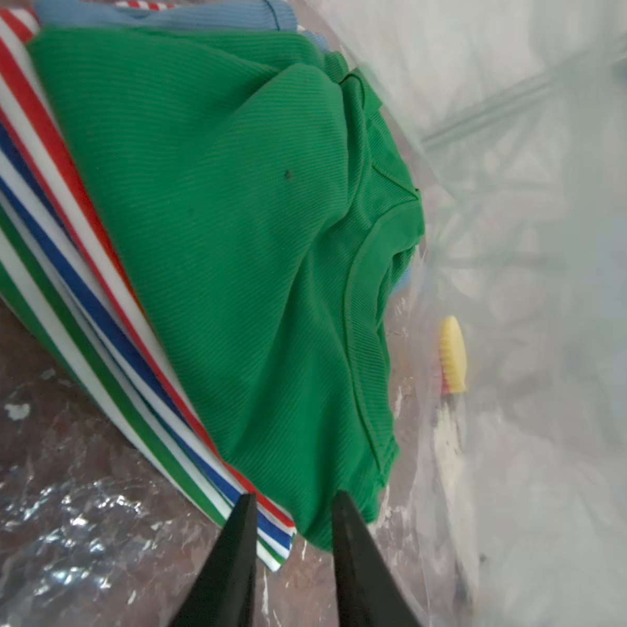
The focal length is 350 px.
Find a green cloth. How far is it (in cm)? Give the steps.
Position in the image: (251, 190)
Edge pixels: (179, 33), (389, 471)
Size in pixels = √((389 - 179)² + (471 - 33)²) = 486 px
Real size ≈ 17.7 cm
Distance from the camera = focal length · real size / size in pixels = 350 · 17.7 / 486 = 12.7 cm
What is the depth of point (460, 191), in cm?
69.1
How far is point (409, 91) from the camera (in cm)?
60.5
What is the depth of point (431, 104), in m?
0.639
